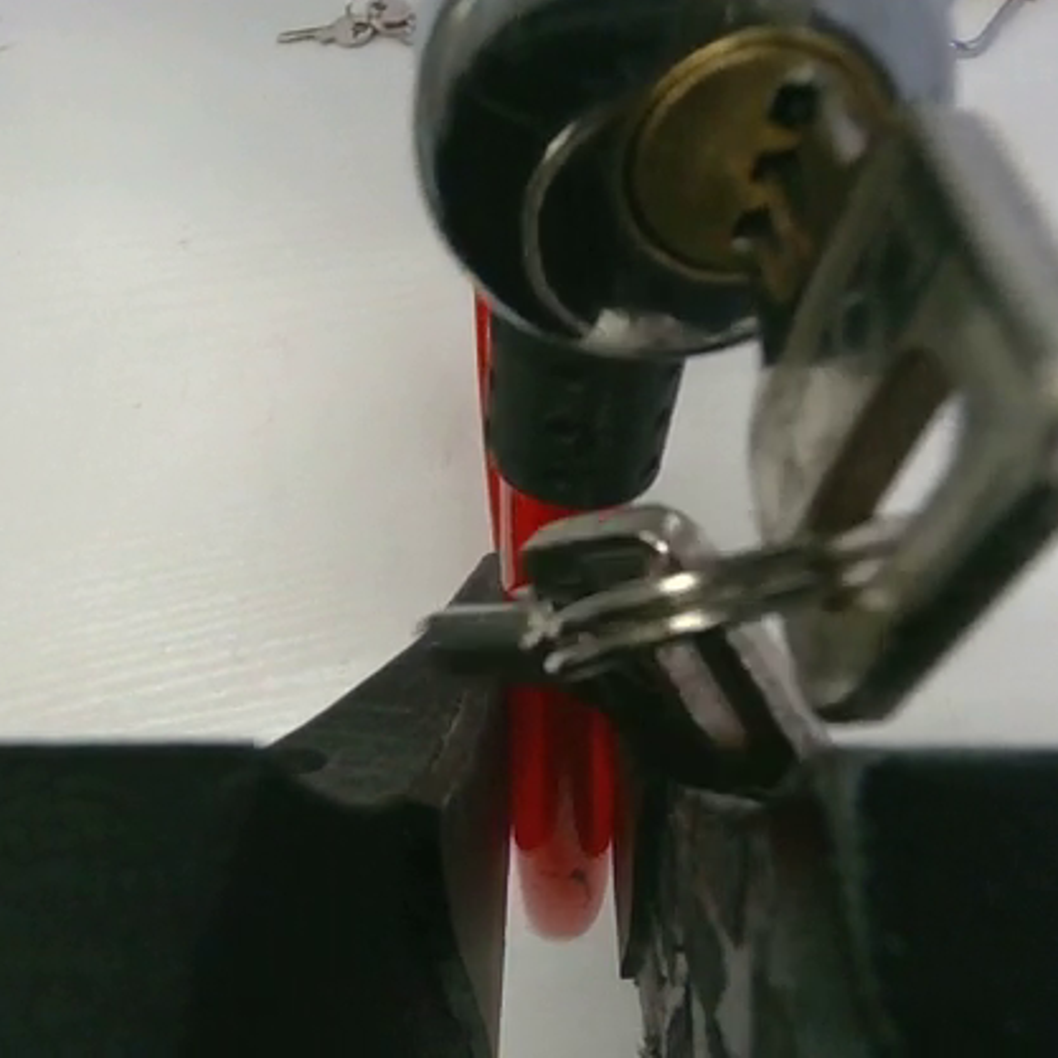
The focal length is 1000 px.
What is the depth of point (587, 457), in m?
0.104
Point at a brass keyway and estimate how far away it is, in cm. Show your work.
Pixel: (752, 125)
Endpoints: (685, 271), (806, 30)
Size in the image = sqrt((806 - 685)^2 + (271 - 30)^2) = 270 px
Real size ≈ 2.1 cm
Depth = focal length * real size / size in the image = 1000 * 2.1 / 270 = 7.8 cm
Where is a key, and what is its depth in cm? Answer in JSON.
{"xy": [346, 31], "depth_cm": 33.9}
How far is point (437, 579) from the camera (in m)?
0.248
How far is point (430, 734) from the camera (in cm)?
8.3
